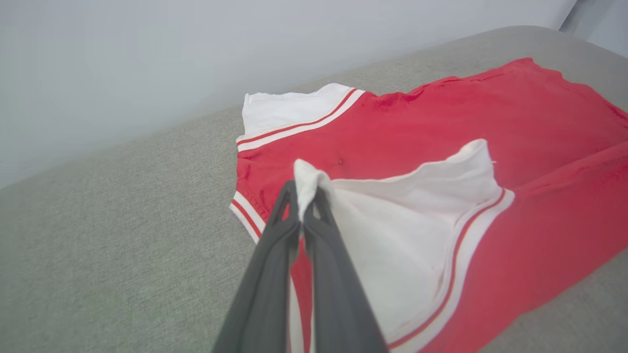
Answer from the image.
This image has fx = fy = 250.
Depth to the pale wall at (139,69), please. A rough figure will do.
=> Roughly 0.40 meters
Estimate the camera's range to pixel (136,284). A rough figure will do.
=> Roughly 0.19 meters
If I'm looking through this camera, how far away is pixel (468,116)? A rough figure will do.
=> Roughly 0.29 meters
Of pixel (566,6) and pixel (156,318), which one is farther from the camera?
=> Pixel (566,6)
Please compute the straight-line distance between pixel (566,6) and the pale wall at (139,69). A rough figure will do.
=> Roughly 1.20 meters
